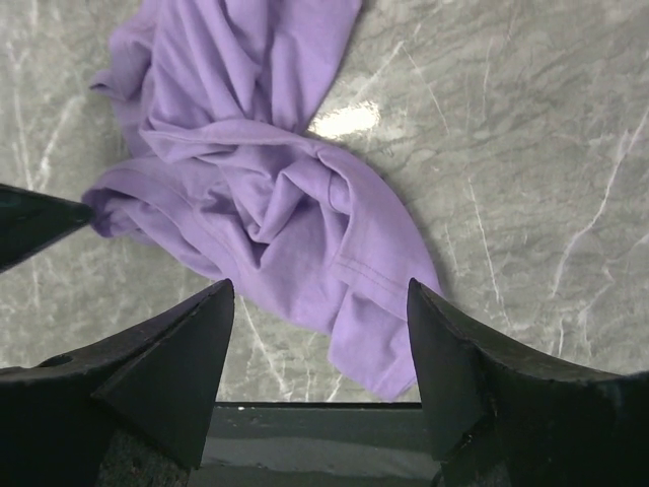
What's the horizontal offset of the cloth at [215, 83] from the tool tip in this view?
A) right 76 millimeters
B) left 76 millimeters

B

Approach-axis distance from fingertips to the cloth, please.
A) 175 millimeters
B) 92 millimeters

A

